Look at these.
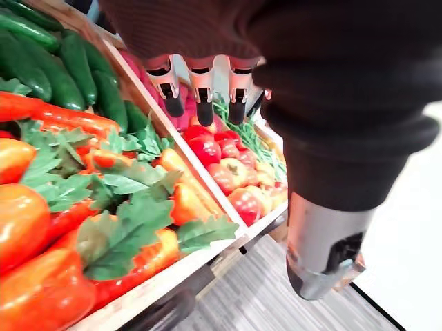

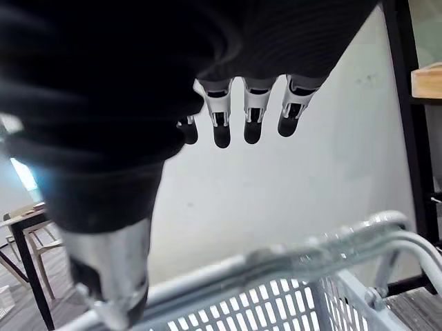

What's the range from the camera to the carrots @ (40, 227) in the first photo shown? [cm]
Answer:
12.5 cm
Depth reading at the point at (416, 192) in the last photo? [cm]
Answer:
54.0 cm
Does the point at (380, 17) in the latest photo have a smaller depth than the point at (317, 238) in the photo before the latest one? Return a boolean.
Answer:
false
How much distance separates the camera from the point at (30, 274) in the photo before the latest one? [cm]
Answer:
10.8 cm
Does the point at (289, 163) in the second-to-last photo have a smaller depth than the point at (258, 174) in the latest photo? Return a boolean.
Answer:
true
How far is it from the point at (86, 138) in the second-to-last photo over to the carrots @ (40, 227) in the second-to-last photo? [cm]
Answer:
13.4 cm
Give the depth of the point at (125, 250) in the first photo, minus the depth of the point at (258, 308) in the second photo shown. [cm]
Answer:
-15.2 cm
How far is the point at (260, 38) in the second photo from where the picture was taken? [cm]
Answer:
6.3 cm
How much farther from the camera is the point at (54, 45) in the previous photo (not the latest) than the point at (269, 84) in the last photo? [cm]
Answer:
21.6 cm
